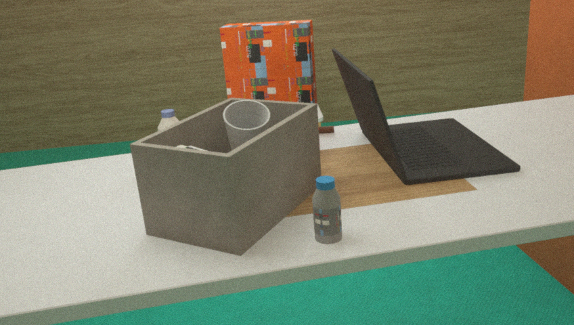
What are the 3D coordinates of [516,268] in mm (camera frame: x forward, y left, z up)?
(2314, -921, -426)

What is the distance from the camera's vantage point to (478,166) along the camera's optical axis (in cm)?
116.2

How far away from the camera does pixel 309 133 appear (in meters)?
1.090

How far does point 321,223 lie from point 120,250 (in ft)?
1.123

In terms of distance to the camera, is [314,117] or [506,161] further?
[506,161]

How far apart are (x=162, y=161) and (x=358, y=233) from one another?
1.129 feet

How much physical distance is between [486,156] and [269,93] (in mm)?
488

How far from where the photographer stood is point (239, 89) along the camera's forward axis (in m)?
1.313

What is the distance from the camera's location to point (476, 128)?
4.641 ft

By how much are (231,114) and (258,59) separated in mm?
250

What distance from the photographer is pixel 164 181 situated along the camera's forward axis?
94.7cm

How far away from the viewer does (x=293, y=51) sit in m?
1.253

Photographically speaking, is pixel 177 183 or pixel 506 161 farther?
pixel 506 161

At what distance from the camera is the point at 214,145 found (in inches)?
45.11

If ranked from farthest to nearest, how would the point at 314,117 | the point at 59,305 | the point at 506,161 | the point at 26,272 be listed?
the point at 506,161 > the point at 314,117 > the point at 26,272 > the point at 59,305

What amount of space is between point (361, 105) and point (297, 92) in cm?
14.6

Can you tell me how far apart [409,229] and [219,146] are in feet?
1.378

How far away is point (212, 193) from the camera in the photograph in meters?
0.905

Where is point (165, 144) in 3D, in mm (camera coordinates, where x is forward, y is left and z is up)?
(1018, 215, 32)

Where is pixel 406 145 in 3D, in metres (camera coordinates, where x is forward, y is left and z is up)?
(1.306, -0.271, 0.039)

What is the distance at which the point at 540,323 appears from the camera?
198.8 centimetres

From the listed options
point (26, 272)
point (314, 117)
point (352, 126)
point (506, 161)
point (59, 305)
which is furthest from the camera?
point (352, 126)

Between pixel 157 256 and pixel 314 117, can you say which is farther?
pixel 314 117
